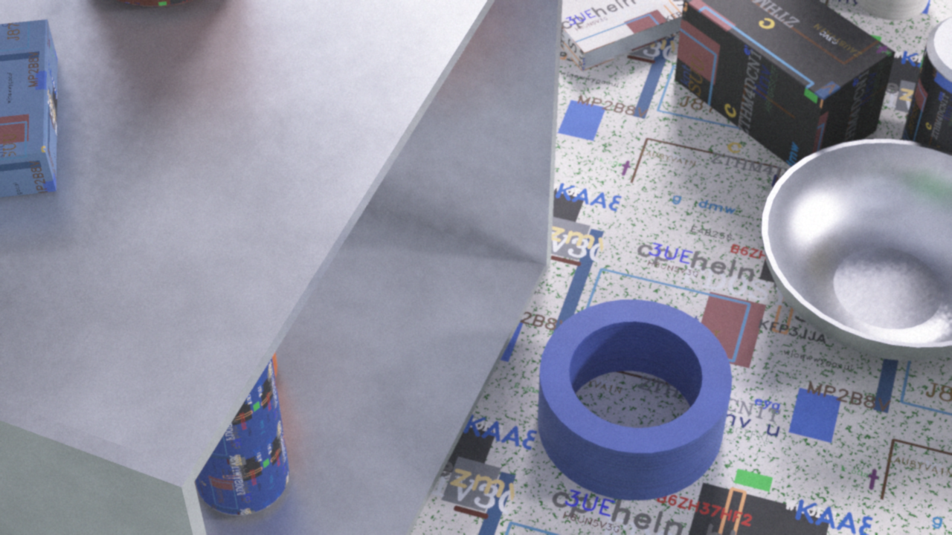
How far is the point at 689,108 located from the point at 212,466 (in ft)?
1.464

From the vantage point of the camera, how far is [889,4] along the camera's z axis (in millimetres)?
1239

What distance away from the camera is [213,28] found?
796 millimetres

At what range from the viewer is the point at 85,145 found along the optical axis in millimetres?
747

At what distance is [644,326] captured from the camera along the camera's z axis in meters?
1.012

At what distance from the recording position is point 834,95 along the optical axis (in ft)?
3.613

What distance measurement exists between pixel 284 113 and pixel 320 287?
33.1cm

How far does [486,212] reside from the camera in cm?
107.8

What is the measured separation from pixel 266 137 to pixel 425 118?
295 millimetres

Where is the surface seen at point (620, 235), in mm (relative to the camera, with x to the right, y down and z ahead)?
(94, -21, 1118)

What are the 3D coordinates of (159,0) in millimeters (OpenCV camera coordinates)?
(-146, -123, 795)

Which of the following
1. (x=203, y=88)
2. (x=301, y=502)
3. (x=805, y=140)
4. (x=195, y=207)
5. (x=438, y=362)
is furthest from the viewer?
(x=805, y=140)

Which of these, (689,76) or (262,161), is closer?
(262,161)

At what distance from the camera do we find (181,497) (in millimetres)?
639

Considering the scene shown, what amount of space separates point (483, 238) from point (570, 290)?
0.065m

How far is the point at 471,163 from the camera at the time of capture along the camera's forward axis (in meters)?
1.050

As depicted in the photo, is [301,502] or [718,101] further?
[718,101]

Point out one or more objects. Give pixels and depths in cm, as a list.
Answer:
- bowl (867, 246): 110.5 cm
